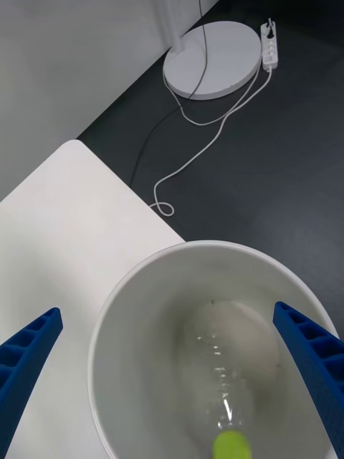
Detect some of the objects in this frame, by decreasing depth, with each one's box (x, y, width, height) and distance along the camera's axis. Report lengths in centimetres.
white round lamp base: [163, 22, 99, 78], 159.5 cm
white power strip: [261, 19, 17, 52], 158.8 cm
clear plastic bottle: [184, 317, 69, 142], 39.5 cm
white bucket: [88, 241, 250, 218], 28.4 cm

